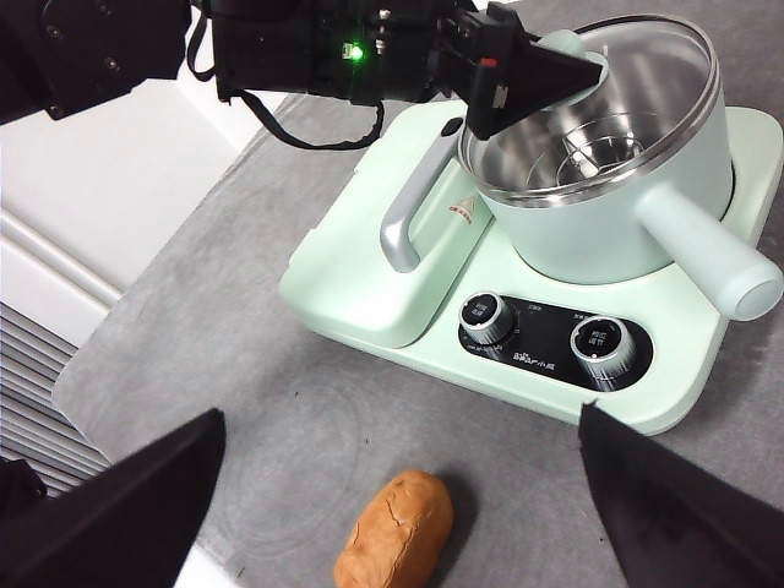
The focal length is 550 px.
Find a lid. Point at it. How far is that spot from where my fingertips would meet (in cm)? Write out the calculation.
Where the fingertips would meet: pixel (406, 425), depth ≈ 12.3 cm
Lid: pixel (572, 152), depth ≈ 39.4 cm
Ahead = object depth - fingertip depth = 39.4 - 12.3 = 27.1 cm
Right of the fingertips ≈ 12.0 cm
Down from the fingertips ≈ -12.9 cm
Total distance = sqrt(ahead^2 + right^2 + down^2) = sqrt(27.1^2 + 12.0^2 + (-12.9)^2) = 32.3 cm
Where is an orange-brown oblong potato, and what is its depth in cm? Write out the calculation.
Pixel: (401, 532)
Edges: (359, 519), (438, 558)
Span in pixels = sqrt((438 - 359)^2 + (558 - 519)^2) = 88 px
True span ≈ 5.7 cm
Distance from the camera = focal length * true span / span in pixels = 550 * 5.7 / 88 = 35.6 cm
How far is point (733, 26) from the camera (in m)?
0.521
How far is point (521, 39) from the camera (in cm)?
30.0
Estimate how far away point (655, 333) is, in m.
0.326
